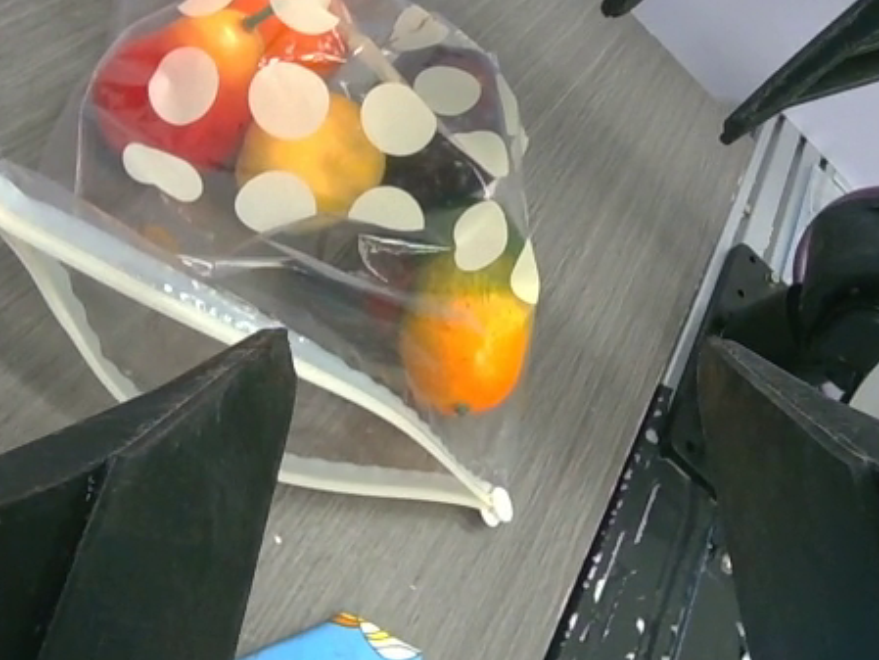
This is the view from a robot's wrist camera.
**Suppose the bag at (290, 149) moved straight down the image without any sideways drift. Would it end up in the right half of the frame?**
No

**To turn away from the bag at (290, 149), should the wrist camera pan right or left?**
Right

